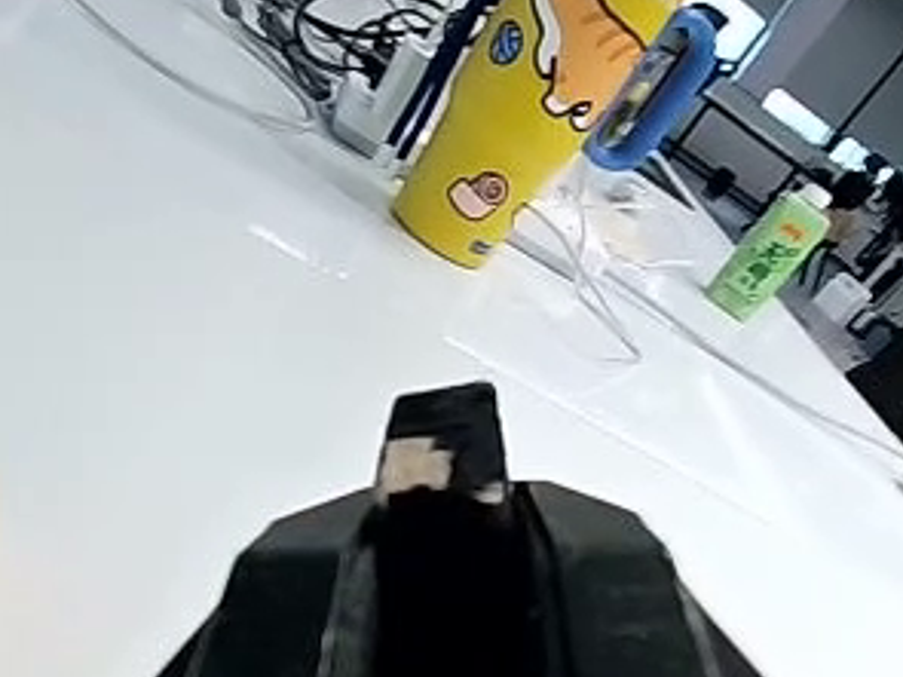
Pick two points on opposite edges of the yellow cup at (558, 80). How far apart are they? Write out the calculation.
Real size ≈ 7.7 cm
Edges: (481, 37), (604, 106)
Size in the image = √((604 − 481)² + (106 − 37)²) = 141 px
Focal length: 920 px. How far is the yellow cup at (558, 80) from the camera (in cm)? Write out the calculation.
Distance from the camera = focal length × real size ÷ size in the image = 920 × 7.7 ÷ 141 = 50.2 cm
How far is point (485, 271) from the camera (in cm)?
57.5
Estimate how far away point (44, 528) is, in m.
0.210
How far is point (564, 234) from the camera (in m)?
0.655
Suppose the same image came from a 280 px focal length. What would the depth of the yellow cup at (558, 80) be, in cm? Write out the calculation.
Distance from the camera = focal length × real size ÷ size in the image = 280 × 7.7 ÷ 141 = 15.3 cm
